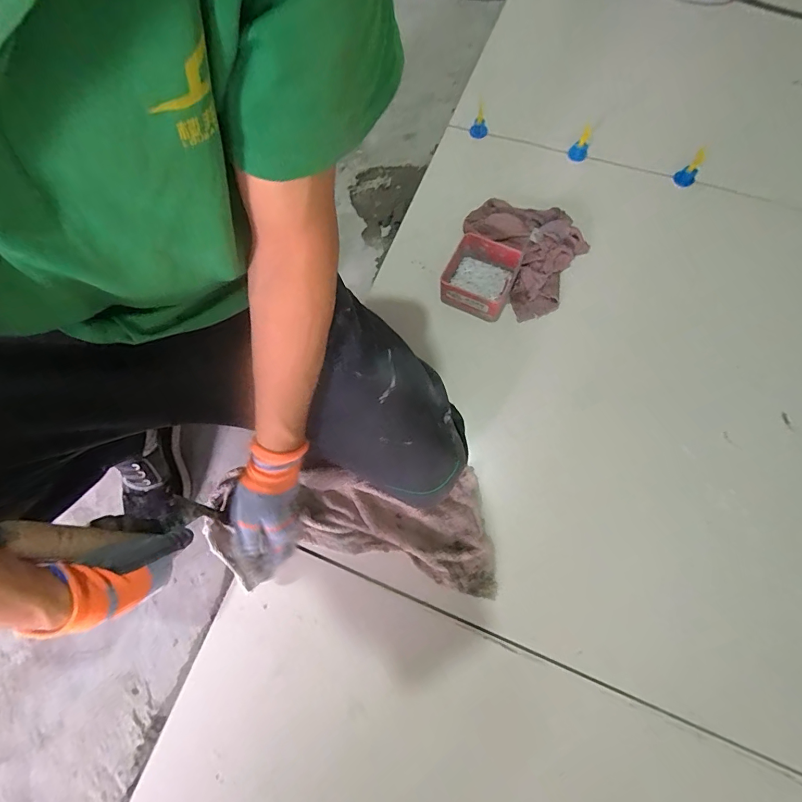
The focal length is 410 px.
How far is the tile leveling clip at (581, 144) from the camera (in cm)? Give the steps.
Opposite edges: (591, 128), (568, 158)
Physical size ≈ 6.6 cm
Size in the image = √((591 − 568)² + (158 − 128)²) = 38 px
Distance from the camera = focal length × physical size / size in the image = 410 × 6.6 / 38 = 71.2 cm
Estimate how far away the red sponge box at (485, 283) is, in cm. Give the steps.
Opposite edges: (494, 241), (464, 312)
Physical size ≈ 12.1 cm
Size in the image = √((494 − 464)² + (312 − 241)²) = 77 px
Distance from the camera = focal length × physical size / size in the image = 410 × 12.1 / 77 = 64.4 cm
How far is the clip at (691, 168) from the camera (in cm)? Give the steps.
Opposite edges: (673, 183), (705, 152)
Physical size ≈ 7.1 cm
Size in the image = √((705 − 673)² + (183 − 152)²) = 45 px
Distance from the camera = focal length × physical size / size in the image = 410 × 7.1 / 45 = 64.7 cm
